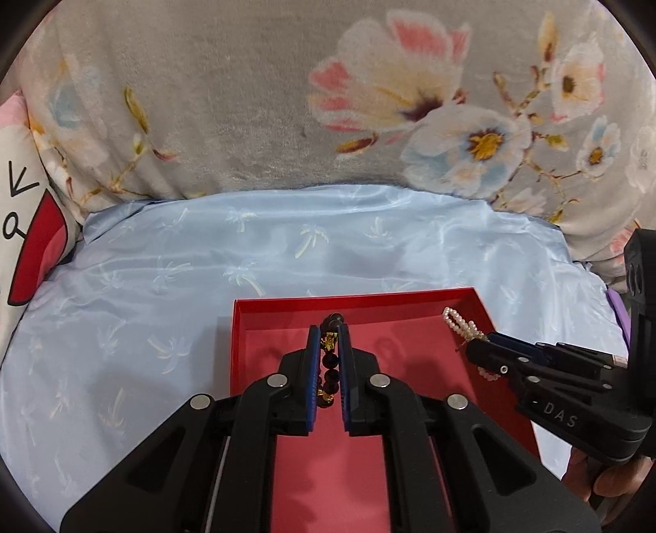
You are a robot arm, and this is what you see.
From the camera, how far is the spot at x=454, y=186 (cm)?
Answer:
Roughly 37.1cm.
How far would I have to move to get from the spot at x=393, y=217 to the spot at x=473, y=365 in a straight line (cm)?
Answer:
Roughly 21.7cm.
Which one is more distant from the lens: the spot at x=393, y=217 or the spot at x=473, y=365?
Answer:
The spot at x=393, y=217.
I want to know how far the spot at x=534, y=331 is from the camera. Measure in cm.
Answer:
Roughly 25.1cm.
